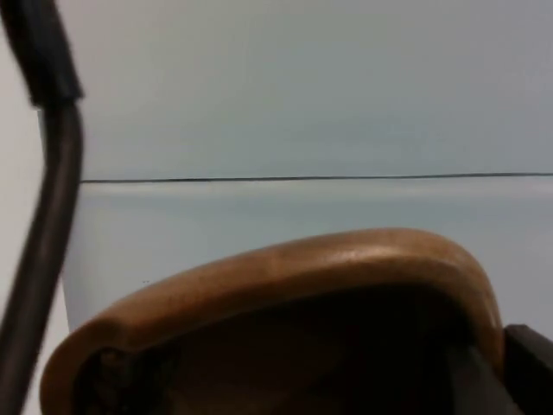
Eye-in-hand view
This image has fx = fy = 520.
Q: How much distance separates the camera from the point at (406, 161), in centimeters? Reply in plain English.
A: Approximately 50.0 cm.
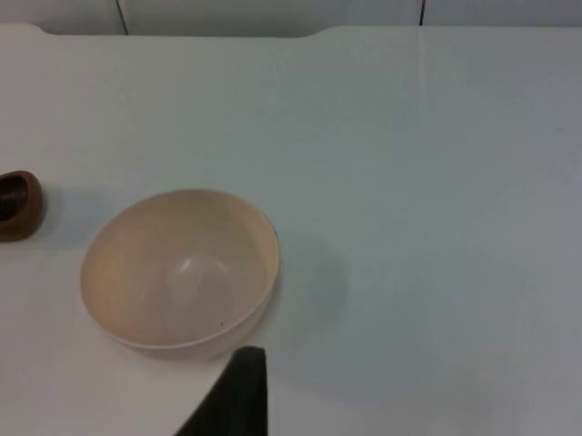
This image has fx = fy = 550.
Q: How much distance separates the camera from the point at (513, 232), in centimeters? Reply in plain English.
A: Approximately 48.9 cm.
